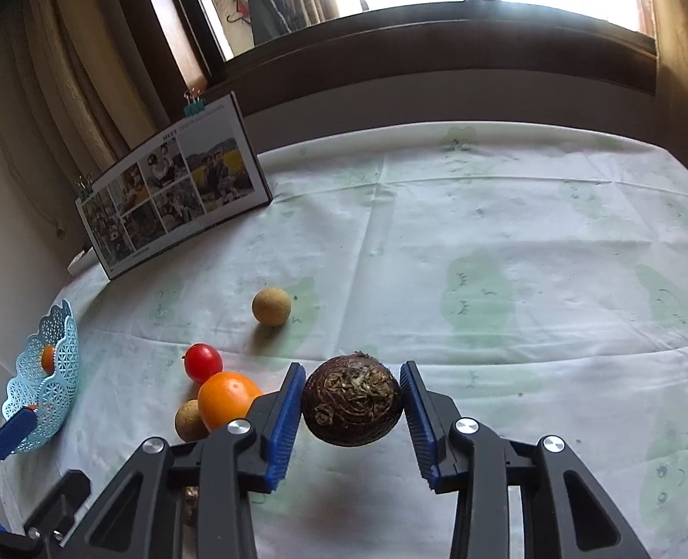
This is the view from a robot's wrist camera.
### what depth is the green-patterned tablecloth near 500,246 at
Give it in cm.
18.5 centimetres

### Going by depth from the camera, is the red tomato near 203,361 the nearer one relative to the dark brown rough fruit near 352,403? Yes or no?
no

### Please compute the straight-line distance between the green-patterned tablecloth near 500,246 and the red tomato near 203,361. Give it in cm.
21.2 centimetres

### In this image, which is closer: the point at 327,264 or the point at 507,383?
the point at 507,383

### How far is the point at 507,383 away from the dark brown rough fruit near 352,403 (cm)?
8.1 centimetres

